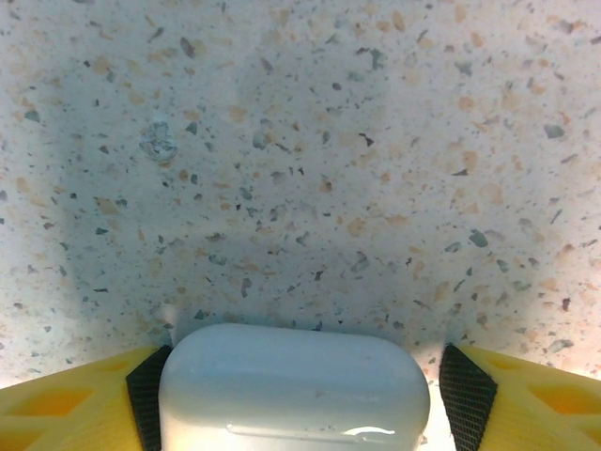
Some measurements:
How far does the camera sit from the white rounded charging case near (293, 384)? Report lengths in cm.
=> It's roughly 7.6 centimeters from the lens.
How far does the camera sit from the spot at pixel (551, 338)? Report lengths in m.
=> The spot at pixel (551, 338) sits about 0.091 meters away.
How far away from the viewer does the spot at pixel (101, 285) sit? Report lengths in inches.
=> The spot at pixel (101, 285) sits about 3.4 inches away.
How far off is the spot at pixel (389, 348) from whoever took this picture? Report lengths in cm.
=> Looks like 8.4 centimeters.
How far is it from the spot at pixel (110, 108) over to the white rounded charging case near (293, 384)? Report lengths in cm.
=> 6.8 centimeters or so.
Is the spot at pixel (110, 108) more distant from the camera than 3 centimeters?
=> yes
